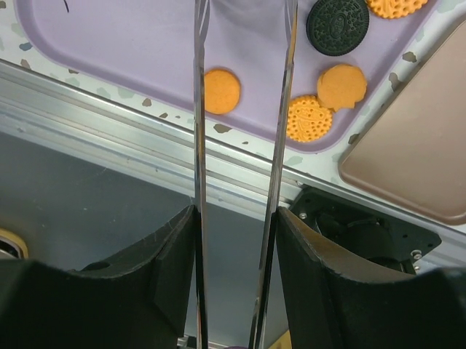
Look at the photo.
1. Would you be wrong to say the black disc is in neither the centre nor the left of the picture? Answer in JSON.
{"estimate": "no"}
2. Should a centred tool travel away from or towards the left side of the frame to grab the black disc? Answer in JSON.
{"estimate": "away from"}
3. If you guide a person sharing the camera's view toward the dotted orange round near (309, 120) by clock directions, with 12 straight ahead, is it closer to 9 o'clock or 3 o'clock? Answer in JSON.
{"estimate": "3 o'clock"}
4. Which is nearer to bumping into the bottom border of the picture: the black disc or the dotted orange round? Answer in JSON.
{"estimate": "the dotted orange round"}
